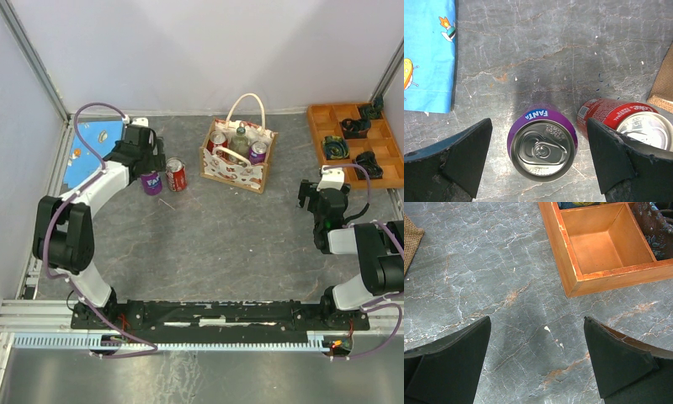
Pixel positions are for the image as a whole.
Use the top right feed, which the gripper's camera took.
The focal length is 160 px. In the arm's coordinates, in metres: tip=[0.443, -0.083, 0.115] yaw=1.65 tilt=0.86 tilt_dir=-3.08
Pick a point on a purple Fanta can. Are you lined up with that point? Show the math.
Purple Fanta can: at (542, 147)
Going straight down, the gripper lands at: (538, 121)
Error right in the picture: about 0.004 m
Error up in the picture: about -0.018 m
Picture right, in the arm's axes = (cos(yaw), sin(yaw)) = (cos(1.65), sin(1.65)) = (-0.079, 0.997)
Picture up, in the arm's axes = (-sin(yaw), cos(yaw)) = (-0.997, -0.079)
Move = error right * picture right + error up * picture up = 0.004 * (-0.079, 0.997) + (-0.018) * (-0.997, -0.079) = (0.018, 0.005) m
Target = tip + move = (0.443, -0.083) + (0.018, 0.005) = (0.461, -0.078) m
Distance to move = sqrt(0.018^2 + 0.005^2) = 0.019 m
Lined up (within 0.02 m)? 0.019 < 0.02, so yes
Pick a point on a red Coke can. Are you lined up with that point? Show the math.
Red Coke can: at (622, 117)
Going straight down, the gripper lands at: (538, 121)
Error right in the picture: about 0.071 m
Error up in the picture: about 0.004 m
Picture right, in the arm's axes = (cos(yaw), sin(yaw)) = (cos(1.65), sin(1.65)) = (-0.079, 0.997)
Picture up, in the arm's axes = (-sin(yaw), cos(yaw)) = (-0.997, -0.079)
Move = error right * picture right + error up * picture up = 0.071 * (-0.079, 0.997) + 0.004 * (-0.997, -0.079) = (-0.010, 0.070) m
Target = tip + move = (0.443, -0.083) + (-0.010, 0.070) = (0.433, -0.013) m
Distance to move = sqrt((-0.010)^2 + 0.070^2) = 0.071 m
Lined up (within 0.02 m)? 0.071 >= 0.02, so no
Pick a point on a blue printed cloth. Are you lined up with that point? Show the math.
Blue printed cloth: at (427, 54)
Going straight down, the gripper lands at: (538, 121)
Error right in the picture: about -0.156 m
Error up in the picture: about 0.084 m
Picture right, in the arm's axes = (cos(yaw), sin(yaw)) = (cos(1.65), sin(1.65)) = (-0.079, 0.997)
Picture up, in the arm's axes = (-sin(yaw), cos(yaw)) = (-0.997, -0.079)
Move = error right * picture right + error up * picture up = -0.156 * (-0.079, 0.997) + 0.084 * (-0.997, -0.079) = (-0.071, -0.162) m
Target = tip + move = (0.443, -0.083) + (-0.071, -0.162) = (0.372, -0.245) m
Distance to move = sqrt((-0.071)^2 + (-0.162)^2) = 0.177 m
Lined up (within 0.02 m)? 0.177 >= 0.02, so no
